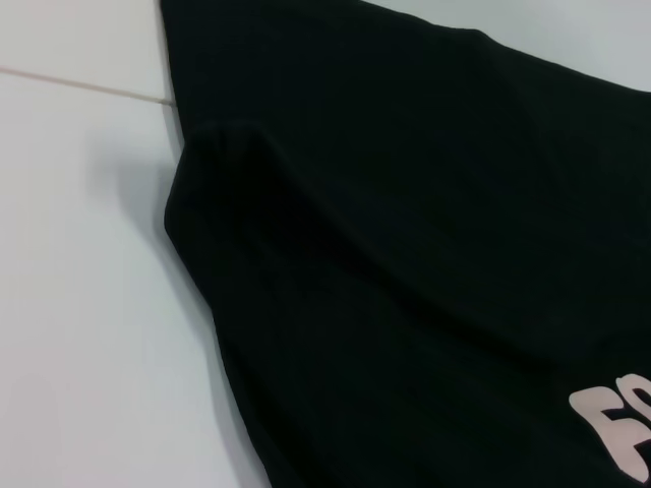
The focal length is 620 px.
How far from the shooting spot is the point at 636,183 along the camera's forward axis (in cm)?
49.2

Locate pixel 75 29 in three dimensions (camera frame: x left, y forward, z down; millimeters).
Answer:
(125, 321, -112)

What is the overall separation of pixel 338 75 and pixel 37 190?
21.9 centimetres

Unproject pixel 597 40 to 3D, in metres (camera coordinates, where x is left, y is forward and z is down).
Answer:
(-0.323, 0.726, -0.241)

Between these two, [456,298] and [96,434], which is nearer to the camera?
[96,434]

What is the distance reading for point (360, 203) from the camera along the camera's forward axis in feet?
1.06

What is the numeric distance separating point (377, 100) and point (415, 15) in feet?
0.55

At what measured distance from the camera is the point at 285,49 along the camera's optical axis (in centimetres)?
39.6

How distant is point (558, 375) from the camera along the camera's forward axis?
30.0 centimetres

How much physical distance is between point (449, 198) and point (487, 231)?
29 mm

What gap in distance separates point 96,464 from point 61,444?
0.01 meters

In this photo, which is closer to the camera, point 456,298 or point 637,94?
point 456,298

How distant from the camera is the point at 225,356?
0.23 metres

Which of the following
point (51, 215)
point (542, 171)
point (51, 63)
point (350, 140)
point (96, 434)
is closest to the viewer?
point (96, 434)

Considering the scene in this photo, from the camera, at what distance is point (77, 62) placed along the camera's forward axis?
0.30 metres

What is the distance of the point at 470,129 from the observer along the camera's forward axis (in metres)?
0.43

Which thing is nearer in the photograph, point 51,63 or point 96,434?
point 96,434

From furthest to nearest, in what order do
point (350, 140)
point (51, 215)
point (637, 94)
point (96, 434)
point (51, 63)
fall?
1. point (637, 94)
2. point (350, 140)
3. point (51, 63)
4. point (51, 215)
5. point (96, 434)

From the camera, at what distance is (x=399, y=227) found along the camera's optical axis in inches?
12.73

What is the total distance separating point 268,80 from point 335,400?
0.21m

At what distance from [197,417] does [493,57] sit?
441mm

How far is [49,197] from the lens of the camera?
0.810 feet

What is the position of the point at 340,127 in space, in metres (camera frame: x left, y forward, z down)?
(-0.013, 0.366, -0.071)
